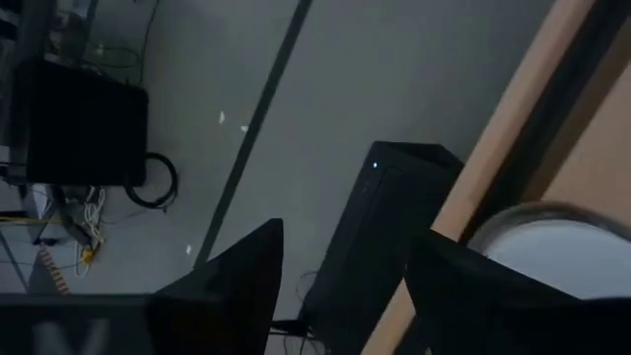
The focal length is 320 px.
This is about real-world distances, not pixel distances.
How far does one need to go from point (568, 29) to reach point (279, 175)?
1.176 metres

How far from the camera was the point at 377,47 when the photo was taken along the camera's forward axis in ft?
3.689

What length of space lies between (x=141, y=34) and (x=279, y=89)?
3.703ft

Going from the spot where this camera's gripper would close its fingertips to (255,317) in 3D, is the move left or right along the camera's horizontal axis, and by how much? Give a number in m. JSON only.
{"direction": "left", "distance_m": 0.024}

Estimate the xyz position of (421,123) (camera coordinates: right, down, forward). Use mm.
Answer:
(339, -186, 1042)

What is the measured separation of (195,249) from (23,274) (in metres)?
2.200

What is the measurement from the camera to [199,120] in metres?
1.597

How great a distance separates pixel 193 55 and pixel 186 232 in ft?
2.976

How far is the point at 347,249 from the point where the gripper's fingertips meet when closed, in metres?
0.571

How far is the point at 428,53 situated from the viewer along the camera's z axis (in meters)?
1.035

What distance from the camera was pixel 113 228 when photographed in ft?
6.518

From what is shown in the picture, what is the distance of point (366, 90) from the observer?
1141mm

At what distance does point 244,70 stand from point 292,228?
749mm

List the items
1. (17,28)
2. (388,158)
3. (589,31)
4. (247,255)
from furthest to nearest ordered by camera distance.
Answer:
(17,28)
(388,158)
(589,31)
(247,255)

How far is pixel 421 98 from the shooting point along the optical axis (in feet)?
3.426

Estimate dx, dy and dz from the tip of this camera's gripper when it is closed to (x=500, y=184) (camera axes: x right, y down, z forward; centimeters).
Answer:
(11.0, -1.6, 9.9)

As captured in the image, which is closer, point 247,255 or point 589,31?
point 247,255

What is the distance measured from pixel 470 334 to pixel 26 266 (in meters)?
3.628

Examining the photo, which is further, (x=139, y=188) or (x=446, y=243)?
(x=139, y=188)

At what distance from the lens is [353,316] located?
2.139 feet

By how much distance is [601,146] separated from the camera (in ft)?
0.540

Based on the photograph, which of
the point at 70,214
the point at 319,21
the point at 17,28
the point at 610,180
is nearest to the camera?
the point at 610,180

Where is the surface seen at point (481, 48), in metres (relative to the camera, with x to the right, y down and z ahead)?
(0.496, -0.398, 0.957)

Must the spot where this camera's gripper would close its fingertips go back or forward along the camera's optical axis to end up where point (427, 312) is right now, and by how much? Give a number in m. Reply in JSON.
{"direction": "back", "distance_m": 0.024}

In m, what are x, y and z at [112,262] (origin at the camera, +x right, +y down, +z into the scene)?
(-1.289, 0.517, 1.992)

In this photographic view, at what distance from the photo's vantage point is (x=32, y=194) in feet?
7.627

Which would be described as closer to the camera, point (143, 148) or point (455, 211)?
point (455, 211)
